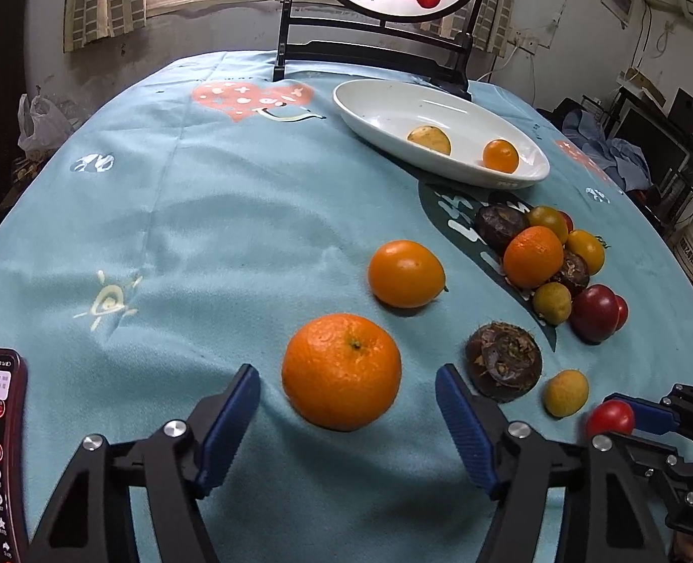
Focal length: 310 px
Between the smaller orange fruit near (406,273) and the small orange fruit near (500,155), which is nearer the lens?
A. the small orange fruit
B. the smaller orange fruit
Answer: B.
The white oval dish near (382,114) or the dark brown fruit near (504,362): which one is nearer the camera?
A. the white oval dish
B. the dark brown fruit
Answer: B.
Depth-wise, the framed stand near (372,28) or the yellow fruit near (567,393): which comes first?
A. the framed stand
B. the yellow fruit
Answer: B.
Compute the depth of the large orange near (342,371) in camera coordinates.
A. 9.9 cm
B. 6.5 cm
C. 2.7 cm
D. 4.2 cm
Answer: A.
What's the distance from my viewpoint to point (235,387)?
A. 9.6 cm
B. 15.2 cm
Answer: A.
Check which of point (592,145) and point (255,77) is farther from the camera.
A. point (592,145)
B. point (255,77)
Answer: A.
